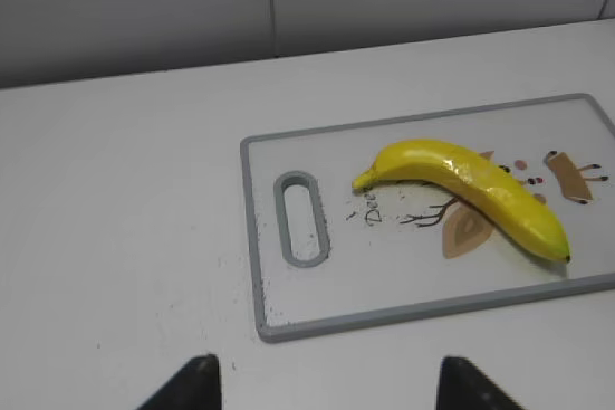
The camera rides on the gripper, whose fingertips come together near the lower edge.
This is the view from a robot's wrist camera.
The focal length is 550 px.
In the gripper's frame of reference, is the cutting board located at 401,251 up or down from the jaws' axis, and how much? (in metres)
down by 0.084
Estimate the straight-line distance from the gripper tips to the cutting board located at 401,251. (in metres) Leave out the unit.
0.337
